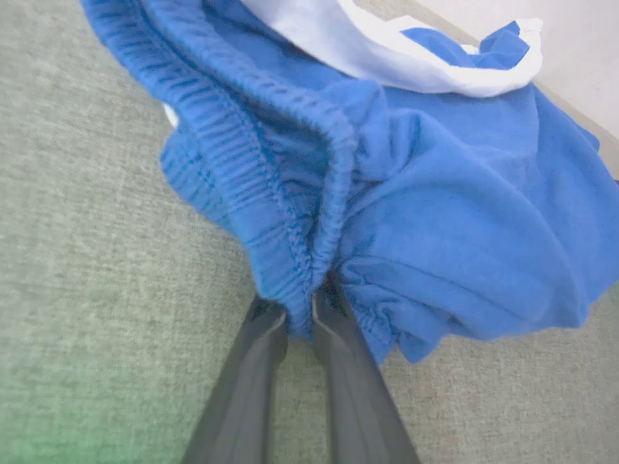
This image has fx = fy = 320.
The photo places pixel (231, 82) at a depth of 7.4 centimeters.
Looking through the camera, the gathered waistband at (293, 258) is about 7.9 centimeters away.
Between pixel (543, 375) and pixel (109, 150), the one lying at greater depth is pixel (543, 375).
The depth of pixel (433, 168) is 8.7 centimeters.
